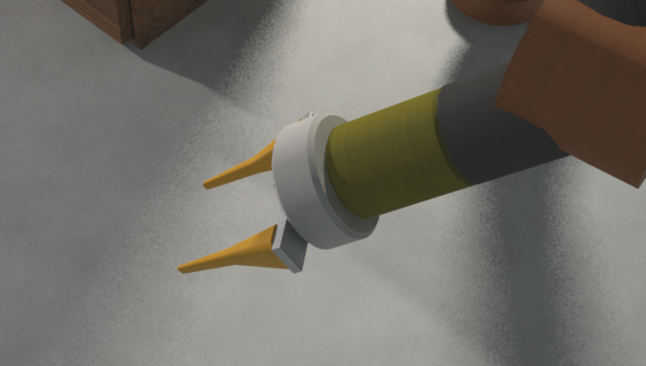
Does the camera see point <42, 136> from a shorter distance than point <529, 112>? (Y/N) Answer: N
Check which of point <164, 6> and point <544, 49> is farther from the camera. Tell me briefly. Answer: Farther: point <164, 6>
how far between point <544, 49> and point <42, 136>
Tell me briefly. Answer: Estimated: 0.491 meters.
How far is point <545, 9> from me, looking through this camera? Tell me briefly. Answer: About 0.505 meters.
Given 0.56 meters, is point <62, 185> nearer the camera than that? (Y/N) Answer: N
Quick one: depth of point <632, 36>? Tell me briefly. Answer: About 0.498 meters.
